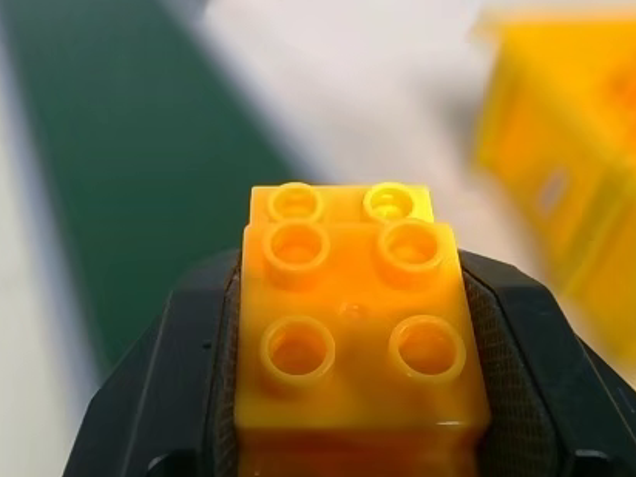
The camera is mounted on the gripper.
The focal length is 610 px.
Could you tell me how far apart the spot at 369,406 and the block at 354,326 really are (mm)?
12 millimeters

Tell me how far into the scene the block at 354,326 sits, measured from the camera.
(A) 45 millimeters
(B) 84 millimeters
(B)

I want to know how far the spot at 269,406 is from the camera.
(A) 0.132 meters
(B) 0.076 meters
(B)

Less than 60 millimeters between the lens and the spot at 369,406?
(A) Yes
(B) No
(B)

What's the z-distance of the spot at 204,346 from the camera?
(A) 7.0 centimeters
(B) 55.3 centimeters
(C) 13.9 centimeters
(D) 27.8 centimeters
(A)

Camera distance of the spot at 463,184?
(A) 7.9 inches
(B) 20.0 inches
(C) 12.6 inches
(C)

